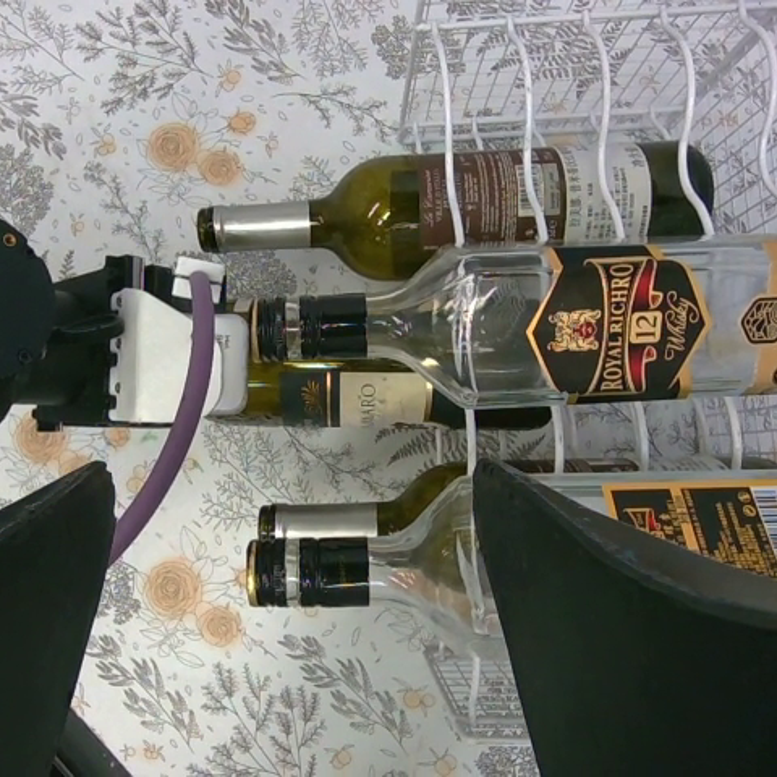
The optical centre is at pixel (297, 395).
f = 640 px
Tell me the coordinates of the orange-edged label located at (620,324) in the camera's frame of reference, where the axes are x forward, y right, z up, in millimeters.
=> (242, 124, 27)
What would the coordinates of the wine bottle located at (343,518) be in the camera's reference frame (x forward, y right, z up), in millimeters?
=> (355, 26, -69)
